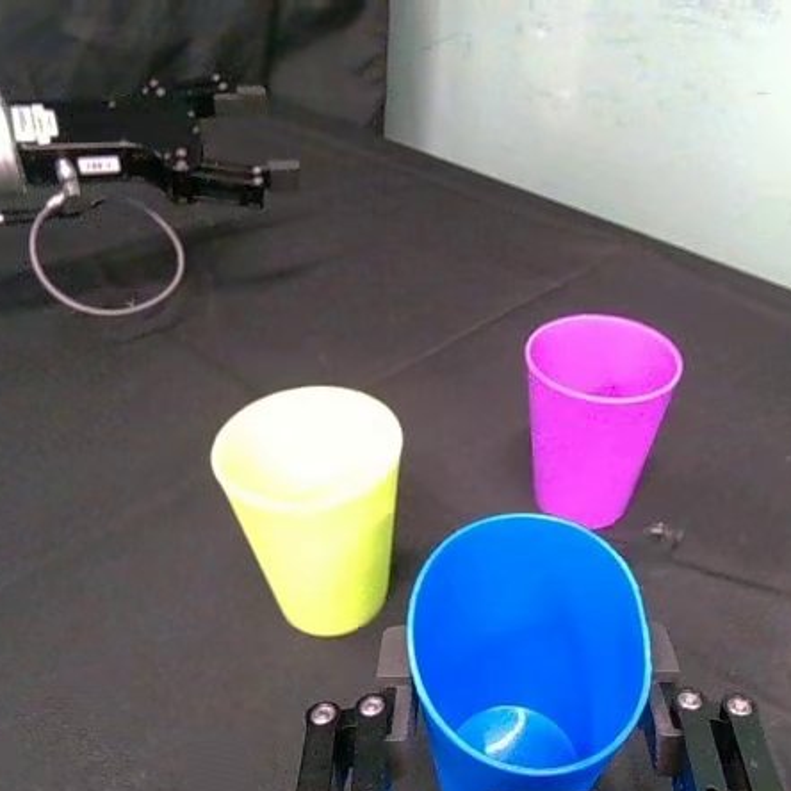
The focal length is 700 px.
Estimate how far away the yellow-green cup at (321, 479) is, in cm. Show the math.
True size ≈ 9.1 cm
Endpoints: (278, 392), (382, 603)
Size in pixels = √((382 − 278)² + (603 − 392)²) = 235 px
Depth = focal length × true size ÷ size in pixels = 700 × 9.1 ÷ 235 = 27.1 cm
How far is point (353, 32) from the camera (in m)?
0.88
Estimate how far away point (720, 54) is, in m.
0.73
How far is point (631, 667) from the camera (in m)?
0.17
